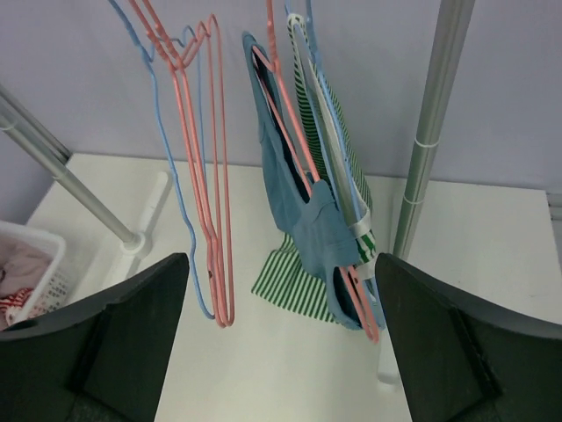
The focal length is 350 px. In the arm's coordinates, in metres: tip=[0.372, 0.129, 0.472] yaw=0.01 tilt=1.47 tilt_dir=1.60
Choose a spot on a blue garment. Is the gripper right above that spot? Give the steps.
Blue garment: pixel (332, 236)
Spot straight below the gripper: (330, 393)
Offset right in the image ≈ 0.024 m
Offset up in the image ≈ 0.073 m
Image right, in the arm's axes = (cos(yaw), sin(yaw)) = (cos(0.01), sin(0.01)) = (1.000, 0.010)
Image up, in the arm's axes = (-sin(yaw), cos(yaw)) = (-0.010, 1.000)
Move = offset right × image right + offset up × image up = 0.024 × (1.000, 0.010) + 0.073 × (-0.010, 1.000) = (0.023, 0.073) m
Target = tip + move = (0.372, 0.129) + (0.023, 0.073) = (0.395, 0.202) m
Distance to move = √(0.023² + 0.073²) = 0.077 m
Lined up (within 0.02 m)? 0.077 ≥ 0.02, so no
